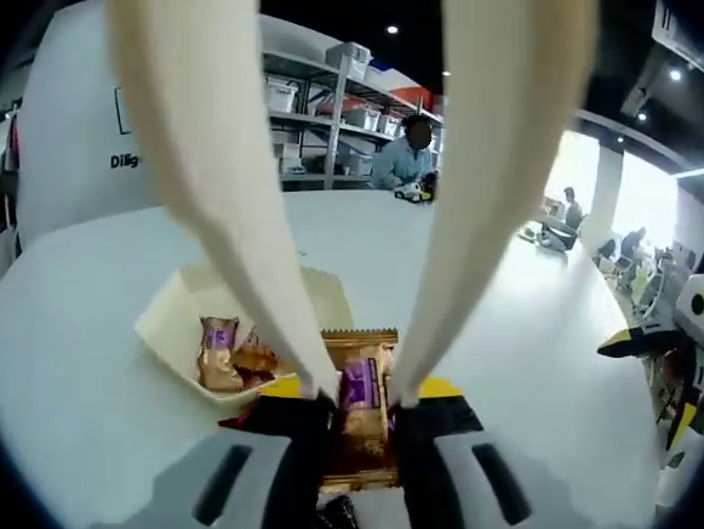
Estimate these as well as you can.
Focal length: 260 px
Of the two, the tray seen at (173, 323) and the gold snack packet seen at (358, 419), the farther is the tray.
Of the spot at pixel (153, 232) and the spot at pixel (160, 255), the camera is farther from the spot at pixel (153, 232).
The spot at pixel (408, 95) lies at roughly 332.9 centimeters from the camera.
The camera sees the spot at pixel (378, 254) at a depth of 46.1 centimeters.
The camera is separated from the spot at pixel (556, 318) by 30.5 centimeters.
Of the spot at pixel (382, 208) and the spot at pixel (330, 285), the one with the larger depth is the spot at pixel (382, 208).
